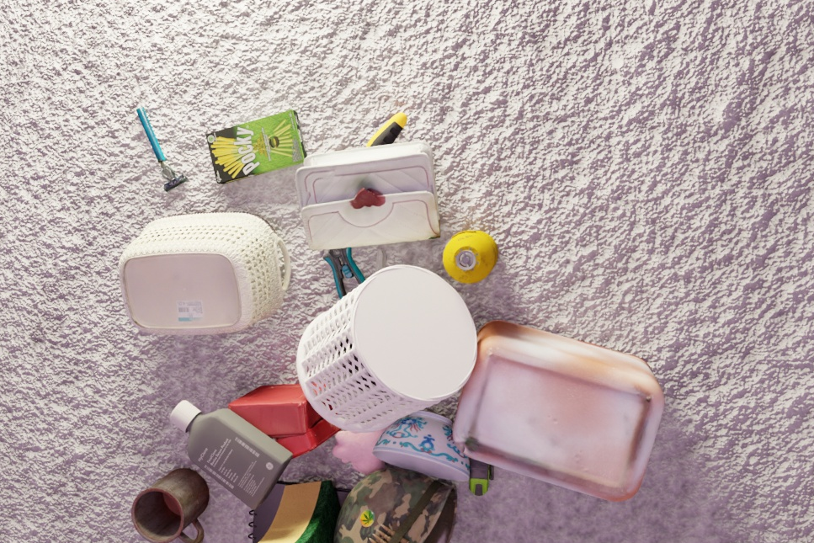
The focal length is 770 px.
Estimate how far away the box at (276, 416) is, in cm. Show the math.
Edges: (228, 405), (338, 430)
True size ≈ 16.9 cm
Apparent size = √((338 - 228)² + (430 - 405)²) = 113 px
Distance from the camera = focal length · true size / apparent size = 770 · 16.9 / 113 = 115.2 cm
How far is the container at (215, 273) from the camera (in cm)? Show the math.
Edges: (119, 273), (291, 273)
True size ≈ 26.3 cm
Apparent size = 291 - 119 = 172 px
Distance from the camera = focal length · true size / apparent size = 770 · 26.3 / 172 = 117.7 cm
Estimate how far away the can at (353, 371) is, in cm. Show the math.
Edges: (346, 322), (346, 415)
True size ≈ 14.2 cm
Apparent size = 415 - 322 = 93 px
Distance from the camera = focal length · true size / apparent size = 770 · 14.2 / 93 = 117.6 cm
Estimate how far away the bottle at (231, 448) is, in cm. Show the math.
Edges: (173, 408), (274, 483)
True size ≈ 17.6 cm
Apparent size = √((274 - 173)² + (483 - 408)²) = 126 px
Distance from the camera = focal length · true size / apparent size = 770 · 17.6 / 126 = 107.6 cm
